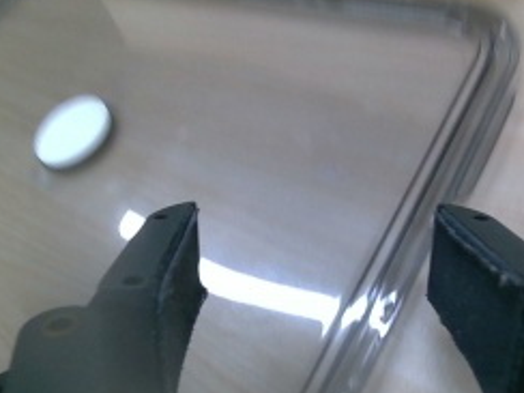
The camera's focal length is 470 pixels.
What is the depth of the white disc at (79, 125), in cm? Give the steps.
Physical span ≈ 3.8 cm
Opposite edges: (42, 163), (105, 100)
Span in the image = √((105 - 42)² + (163 - 100)²) = 89 px
Distance = focal length × physical span / span in the image = 470 × 3.8 / 89 = 20.1 cm
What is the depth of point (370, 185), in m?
0.14
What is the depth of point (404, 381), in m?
0.11
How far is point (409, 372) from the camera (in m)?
0.12
